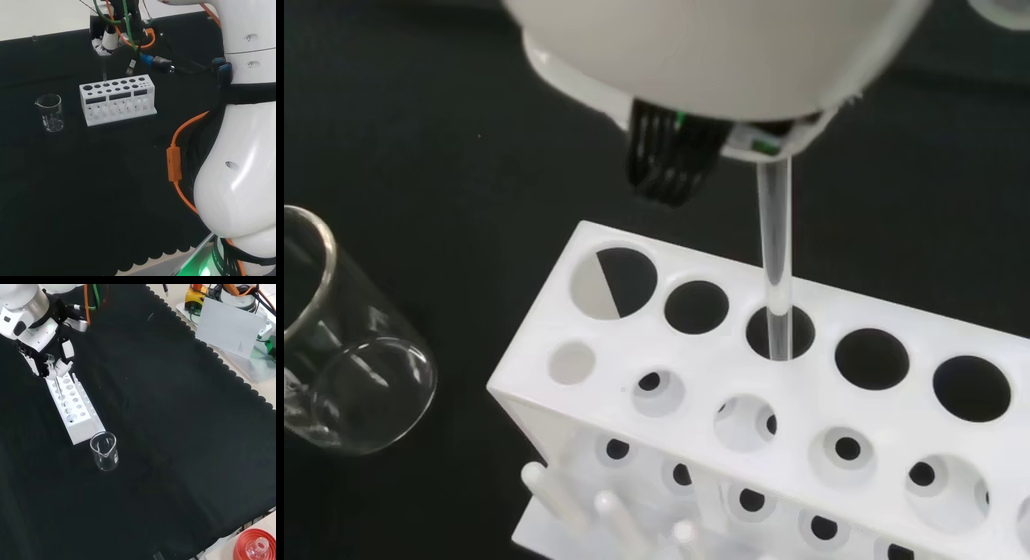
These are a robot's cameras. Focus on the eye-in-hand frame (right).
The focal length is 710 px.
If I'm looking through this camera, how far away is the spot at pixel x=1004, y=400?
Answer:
0.300m
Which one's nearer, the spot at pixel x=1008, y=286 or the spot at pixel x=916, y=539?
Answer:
the spot at pixel x=916, y=539
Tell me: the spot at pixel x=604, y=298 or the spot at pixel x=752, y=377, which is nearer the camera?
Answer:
the spot at pixel x=752, y=377
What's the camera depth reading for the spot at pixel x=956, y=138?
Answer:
0.373m
